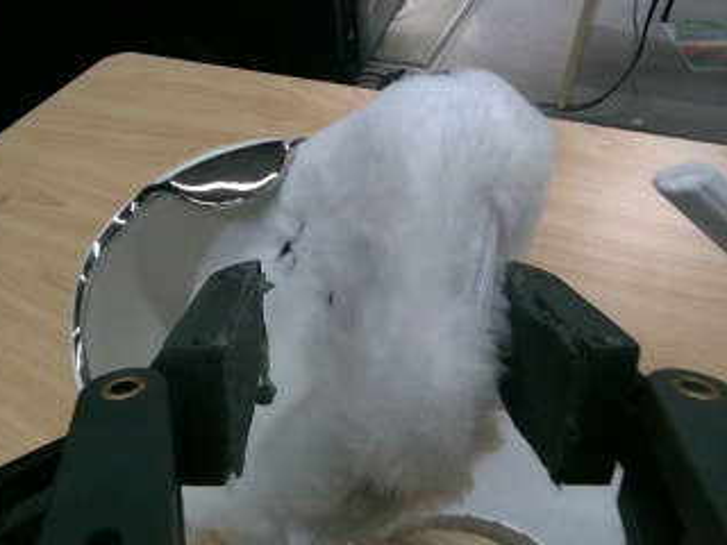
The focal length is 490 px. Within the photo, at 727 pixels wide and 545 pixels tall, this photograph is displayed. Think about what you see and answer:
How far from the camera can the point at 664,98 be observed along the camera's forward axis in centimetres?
137.6

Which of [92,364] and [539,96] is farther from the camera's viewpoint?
[539,96]

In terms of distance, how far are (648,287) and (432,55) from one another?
1.486m

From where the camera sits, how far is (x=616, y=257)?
27.4 cm

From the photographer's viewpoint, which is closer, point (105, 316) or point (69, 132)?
point (105, 316)

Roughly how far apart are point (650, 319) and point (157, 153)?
1.107 feet

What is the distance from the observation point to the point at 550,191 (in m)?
0.309

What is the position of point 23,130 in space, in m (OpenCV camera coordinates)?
(-0.287, -0.120, 0.399)

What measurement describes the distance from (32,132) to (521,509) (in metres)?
0.445

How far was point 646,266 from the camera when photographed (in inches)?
10.59

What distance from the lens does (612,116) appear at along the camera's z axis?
1.346 metres

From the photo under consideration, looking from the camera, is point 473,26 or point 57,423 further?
point 473,26

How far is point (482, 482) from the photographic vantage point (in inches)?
7.53

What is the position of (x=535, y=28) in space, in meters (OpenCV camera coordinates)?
(0.564, -0.805, 1.651)

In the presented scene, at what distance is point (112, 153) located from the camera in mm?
368

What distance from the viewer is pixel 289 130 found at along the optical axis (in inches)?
14.58

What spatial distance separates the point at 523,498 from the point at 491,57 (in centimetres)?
160.1

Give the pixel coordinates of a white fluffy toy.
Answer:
(403,282)
